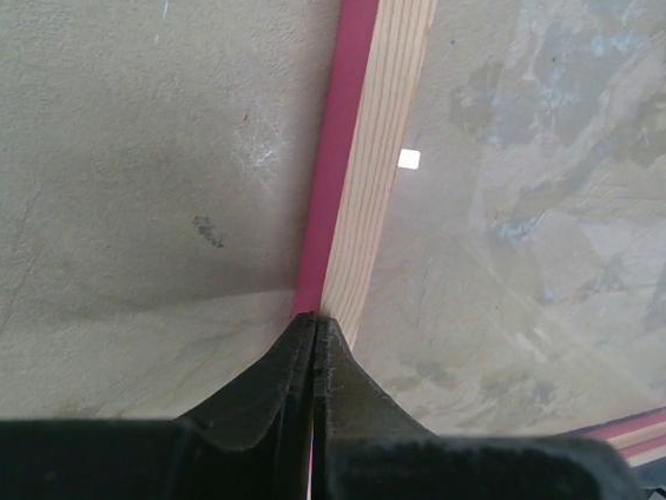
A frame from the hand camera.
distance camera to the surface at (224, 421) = 75 millimetres
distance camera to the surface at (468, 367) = 224 millimetres
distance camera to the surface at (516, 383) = 247 millimetres
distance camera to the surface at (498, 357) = 228 millimetres
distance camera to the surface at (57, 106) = 111 millimetres
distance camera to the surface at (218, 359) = 167 millimetres
